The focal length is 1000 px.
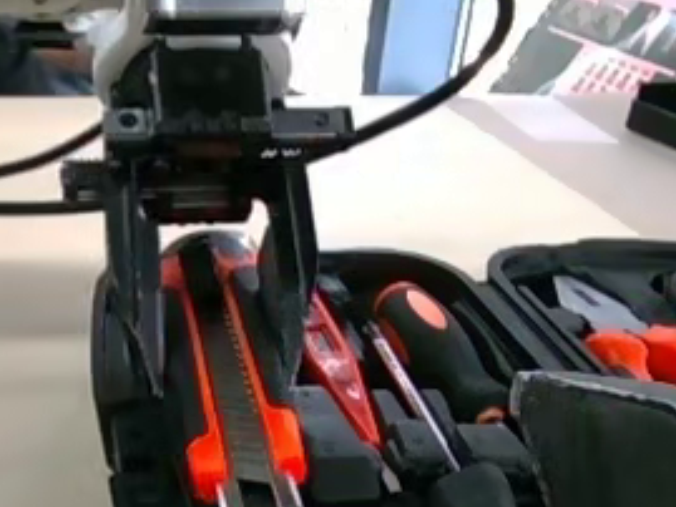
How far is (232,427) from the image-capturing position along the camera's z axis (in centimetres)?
24.4

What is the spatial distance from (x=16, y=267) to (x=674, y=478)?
0.36 metres

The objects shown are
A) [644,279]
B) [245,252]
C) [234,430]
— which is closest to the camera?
[234,430]

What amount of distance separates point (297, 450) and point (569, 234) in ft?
1.05

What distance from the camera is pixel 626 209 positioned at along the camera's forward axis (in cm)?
58.2

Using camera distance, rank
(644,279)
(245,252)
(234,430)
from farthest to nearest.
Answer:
(644,279) > (245,252) > (234,430)

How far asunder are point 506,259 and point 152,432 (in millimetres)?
195

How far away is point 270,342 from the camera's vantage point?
27.8 cm

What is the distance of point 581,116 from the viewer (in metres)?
0.76

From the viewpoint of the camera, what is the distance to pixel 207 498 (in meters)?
0.23

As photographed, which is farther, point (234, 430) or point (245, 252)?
point (245, 252)

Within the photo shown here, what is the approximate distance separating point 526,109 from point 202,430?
559 mm

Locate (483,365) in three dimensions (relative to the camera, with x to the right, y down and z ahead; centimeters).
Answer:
(4.7, 3.7, 33.9)

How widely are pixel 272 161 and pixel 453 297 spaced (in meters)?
0.11

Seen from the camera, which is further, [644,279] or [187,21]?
[644,279]

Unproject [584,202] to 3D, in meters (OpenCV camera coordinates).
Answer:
(0.130, -0.026, 0.583)

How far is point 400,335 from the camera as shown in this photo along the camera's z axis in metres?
0.35

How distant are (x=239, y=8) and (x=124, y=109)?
0.04 metres

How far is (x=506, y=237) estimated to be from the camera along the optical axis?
1.690ft

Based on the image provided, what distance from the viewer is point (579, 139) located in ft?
2.30

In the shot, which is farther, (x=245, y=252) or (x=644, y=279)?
(x=644, y=279)

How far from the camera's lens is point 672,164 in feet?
2.20

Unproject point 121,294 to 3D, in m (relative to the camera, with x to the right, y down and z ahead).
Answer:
(-0.058, 0.011, 0.269)
